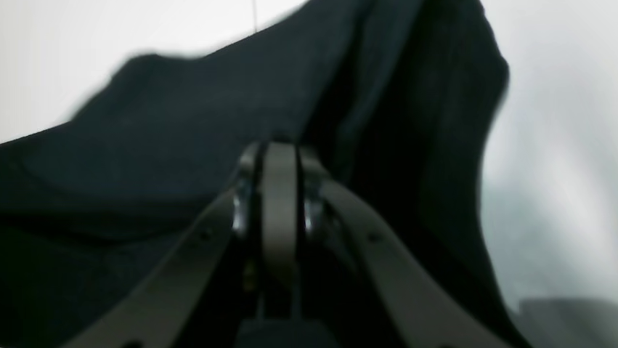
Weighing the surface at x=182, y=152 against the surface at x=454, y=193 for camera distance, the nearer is the surface at x=454, y=193.
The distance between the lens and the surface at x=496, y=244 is 0.175 meters.
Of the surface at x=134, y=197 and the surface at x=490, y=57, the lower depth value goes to the surface at x=490, y=57.
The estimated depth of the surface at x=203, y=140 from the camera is 0.231 meters.
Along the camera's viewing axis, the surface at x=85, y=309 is 0.279 meters out.
